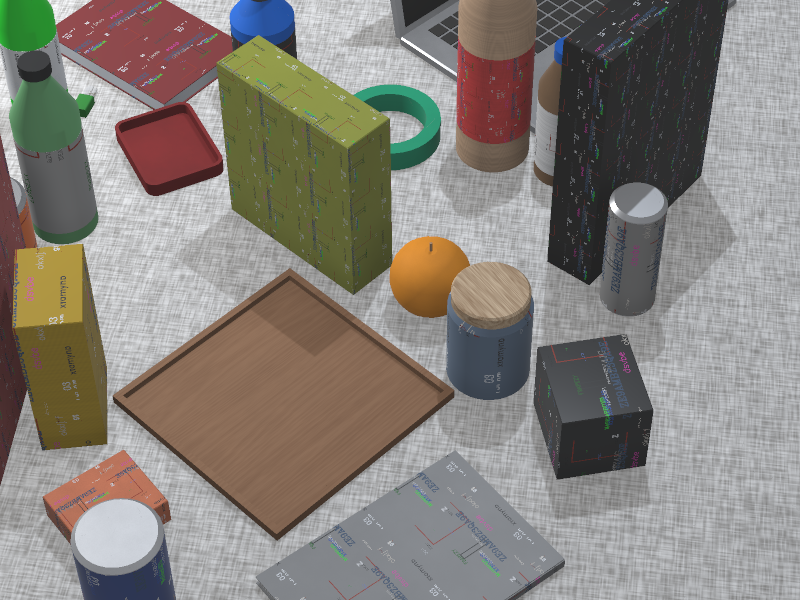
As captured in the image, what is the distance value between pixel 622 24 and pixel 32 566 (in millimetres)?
692

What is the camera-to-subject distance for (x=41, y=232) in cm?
184.4

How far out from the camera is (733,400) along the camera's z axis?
67.24 inches

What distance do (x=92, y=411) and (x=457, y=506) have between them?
33.2 cm

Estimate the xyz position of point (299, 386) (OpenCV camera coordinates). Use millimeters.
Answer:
(-93, 80, 1719)

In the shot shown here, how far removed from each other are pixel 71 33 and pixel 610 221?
2.233 feet

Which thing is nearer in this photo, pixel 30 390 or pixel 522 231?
pixel 30 390

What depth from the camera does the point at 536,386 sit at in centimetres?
168.0

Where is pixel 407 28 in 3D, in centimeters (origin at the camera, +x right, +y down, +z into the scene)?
(0.8, -29.7, 203.9)

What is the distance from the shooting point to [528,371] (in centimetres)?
171.3

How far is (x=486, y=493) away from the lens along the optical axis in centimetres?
162.7

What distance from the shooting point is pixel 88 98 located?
1975 mm

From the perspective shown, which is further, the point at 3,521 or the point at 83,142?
the point at 83,142

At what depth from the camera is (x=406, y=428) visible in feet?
5.50

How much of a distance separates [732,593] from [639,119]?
43.8 centimetres

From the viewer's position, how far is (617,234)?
1.70 meters

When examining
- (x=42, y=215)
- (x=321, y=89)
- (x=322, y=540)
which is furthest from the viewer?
(x=42, y=215)

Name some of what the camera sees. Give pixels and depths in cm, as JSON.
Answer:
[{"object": "tray", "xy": [169, 148], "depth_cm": 193.5}, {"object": "box", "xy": [307, 163], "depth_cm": 171.9}]
